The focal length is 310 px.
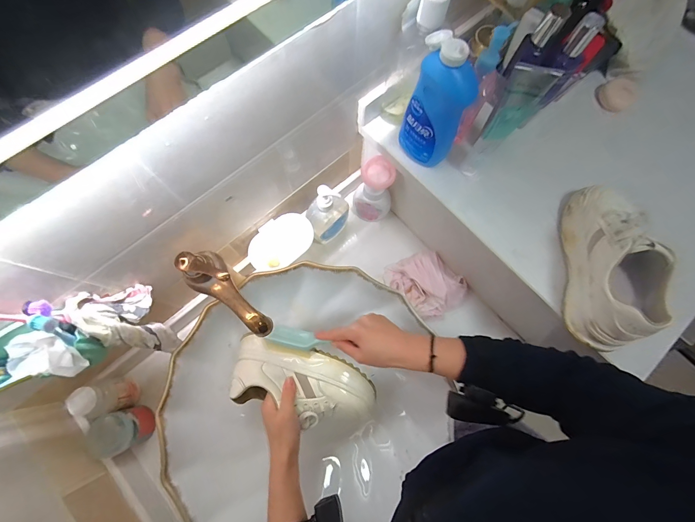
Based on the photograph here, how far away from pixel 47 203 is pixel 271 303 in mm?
360

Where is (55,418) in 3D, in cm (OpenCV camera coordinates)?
(-51.8, 28.0, 55.0)

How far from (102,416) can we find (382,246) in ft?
2.028

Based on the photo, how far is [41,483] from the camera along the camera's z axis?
17.17 inches

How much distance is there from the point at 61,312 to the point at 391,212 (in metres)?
0.600

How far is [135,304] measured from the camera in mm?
462

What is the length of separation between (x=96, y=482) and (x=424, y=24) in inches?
33.59

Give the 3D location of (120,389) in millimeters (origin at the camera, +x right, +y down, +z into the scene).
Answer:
(-421, 238, 577)

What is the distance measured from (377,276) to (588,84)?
0.598 m

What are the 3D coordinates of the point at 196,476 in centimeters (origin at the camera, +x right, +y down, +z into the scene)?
(-23.2, 33.1, 47.8)

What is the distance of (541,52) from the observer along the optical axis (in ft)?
1.572

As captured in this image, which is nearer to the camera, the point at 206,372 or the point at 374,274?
the point at 206,372

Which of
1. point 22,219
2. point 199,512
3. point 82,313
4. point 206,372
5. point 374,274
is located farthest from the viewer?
point 374,274

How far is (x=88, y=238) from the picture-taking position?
1.153ft

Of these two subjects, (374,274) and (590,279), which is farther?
(374,274)

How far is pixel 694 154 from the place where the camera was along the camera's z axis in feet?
2.091

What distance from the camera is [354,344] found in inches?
17.82

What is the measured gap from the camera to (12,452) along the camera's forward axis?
1.398 feet

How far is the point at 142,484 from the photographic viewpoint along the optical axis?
56.8cm

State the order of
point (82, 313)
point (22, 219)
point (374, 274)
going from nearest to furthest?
point (22, 219), point (82, 313), point (374, 274)

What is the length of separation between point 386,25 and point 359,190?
11.79 inches

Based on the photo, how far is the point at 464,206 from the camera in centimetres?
52.0
